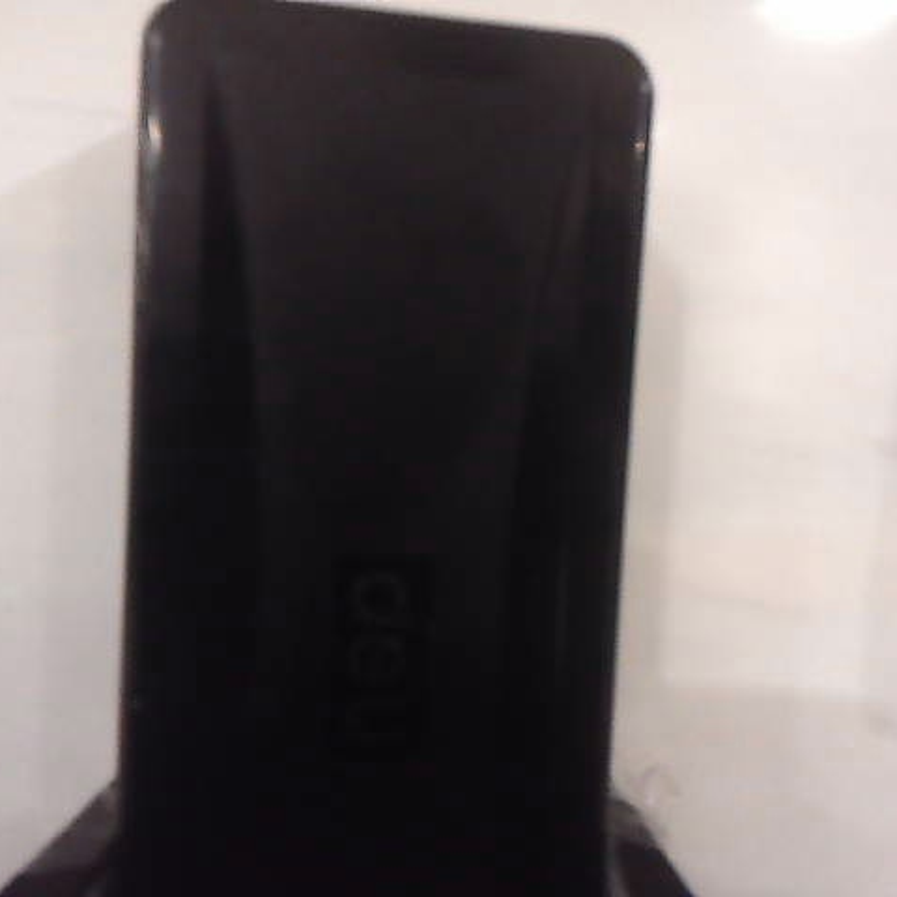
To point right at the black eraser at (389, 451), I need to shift 0.00m right and 0.04m up.
